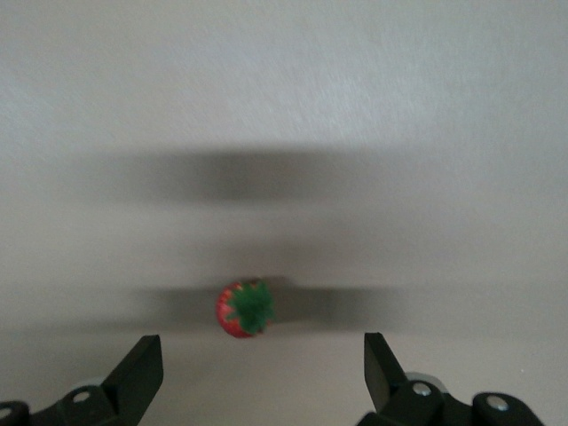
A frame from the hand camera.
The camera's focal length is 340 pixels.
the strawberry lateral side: left
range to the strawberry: 7.4in
